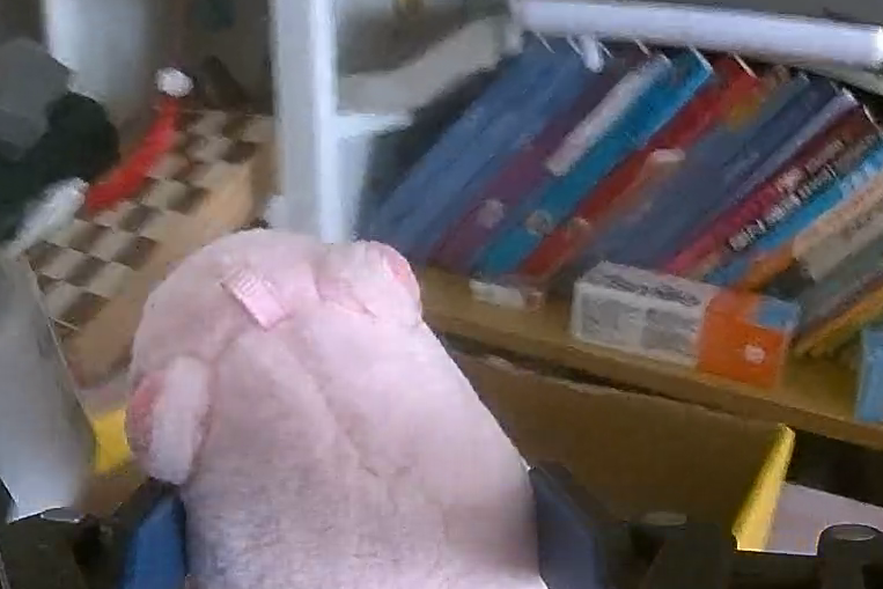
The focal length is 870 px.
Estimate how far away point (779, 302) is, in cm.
51.8
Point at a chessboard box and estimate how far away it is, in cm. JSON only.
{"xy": [96, 272], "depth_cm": 62.6}
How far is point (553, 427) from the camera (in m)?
0.369
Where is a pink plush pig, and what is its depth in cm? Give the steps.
Position in the image: (353, 492)
Opposite edges: (188, 523), (505, 437)
Apparent size = √((505 − 188)² + (523 − 437)²) = 328 px
Actual size ≈ 4.6 cm
Depth = focal length × actual size / apparent size = 870 × 4.6 / 328 = 12.2 cm
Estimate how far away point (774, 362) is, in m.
0.487
